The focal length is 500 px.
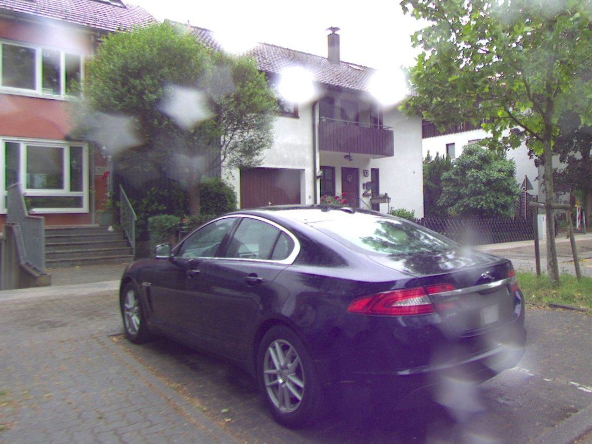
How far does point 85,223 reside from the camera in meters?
15.2

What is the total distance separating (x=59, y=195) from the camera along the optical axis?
15549 millimetres

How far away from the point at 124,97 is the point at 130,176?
3.92 meters

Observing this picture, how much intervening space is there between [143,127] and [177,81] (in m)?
1.24

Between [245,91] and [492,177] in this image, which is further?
[492,177]

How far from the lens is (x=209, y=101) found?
11901 millimetres

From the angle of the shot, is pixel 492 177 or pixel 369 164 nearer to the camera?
pixel 492 177

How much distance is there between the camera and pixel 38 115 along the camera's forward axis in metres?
15.4

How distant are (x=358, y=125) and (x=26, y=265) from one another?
13184mm

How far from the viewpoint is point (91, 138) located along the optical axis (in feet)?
42.8

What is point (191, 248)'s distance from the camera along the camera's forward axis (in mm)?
5106

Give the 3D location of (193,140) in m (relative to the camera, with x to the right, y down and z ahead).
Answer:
(-2.26, -1.78, 11.54)

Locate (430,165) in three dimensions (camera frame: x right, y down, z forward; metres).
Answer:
(8.43, -3.44, 30.21)

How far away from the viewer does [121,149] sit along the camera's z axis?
40.8ft

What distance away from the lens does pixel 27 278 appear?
10.6 metres

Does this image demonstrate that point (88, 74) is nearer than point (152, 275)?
No

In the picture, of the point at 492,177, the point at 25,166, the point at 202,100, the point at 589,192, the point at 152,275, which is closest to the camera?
the point at 152,275

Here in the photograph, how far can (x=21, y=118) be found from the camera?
15.2 m

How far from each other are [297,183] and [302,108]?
99.3 inches

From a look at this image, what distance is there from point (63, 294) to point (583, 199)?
1001 inches

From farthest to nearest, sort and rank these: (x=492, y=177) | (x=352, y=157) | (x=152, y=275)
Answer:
(x=352, y=157) > (x=492, y=177) > (x=152, y=275)

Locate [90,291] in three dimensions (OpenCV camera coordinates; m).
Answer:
(-3.34, 1.10, 8.79)

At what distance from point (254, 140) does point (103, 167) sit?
569cm
